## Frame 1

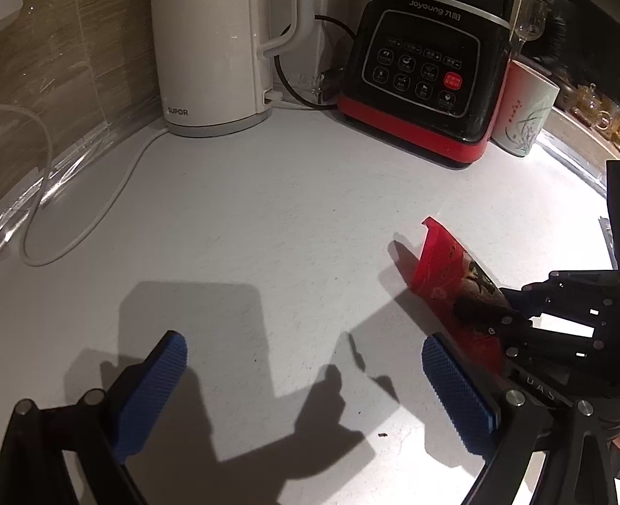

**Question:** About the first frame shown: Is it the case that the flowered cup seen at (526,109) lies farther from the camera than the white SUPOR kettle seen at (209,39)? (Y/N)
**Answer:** Y

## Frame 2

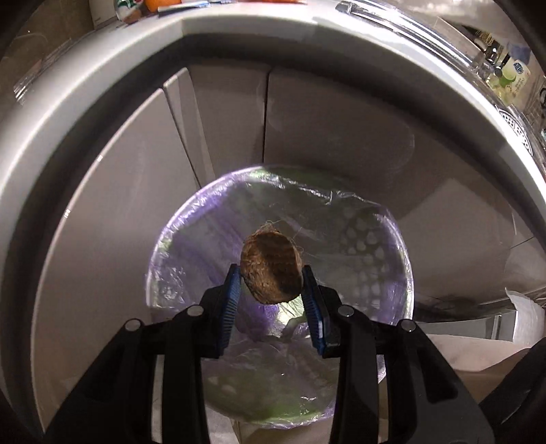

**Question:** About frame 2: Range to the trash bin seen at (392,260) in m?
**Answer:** 0.20 metres

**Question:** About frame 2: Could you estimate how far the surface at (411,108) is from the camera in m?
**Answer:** 0.12 metres

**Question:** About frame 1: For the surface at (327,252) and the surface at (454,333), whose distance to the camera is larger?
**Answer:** the surface at (327,252)

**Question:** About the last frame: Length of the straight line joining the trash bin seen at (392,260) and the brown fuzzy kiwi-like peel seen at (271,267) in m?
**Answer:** 0.16 metres

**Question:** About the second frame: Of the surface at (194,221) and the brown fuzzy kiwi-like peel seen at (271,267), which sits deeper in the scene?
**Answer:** the surface at (194,221)

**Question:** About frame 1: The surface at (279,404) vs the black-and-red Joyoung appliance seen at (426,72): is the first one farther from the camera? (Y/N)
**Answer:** N

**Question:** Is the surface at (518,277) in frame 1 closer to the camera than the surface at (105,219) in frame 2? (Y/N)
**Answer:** N

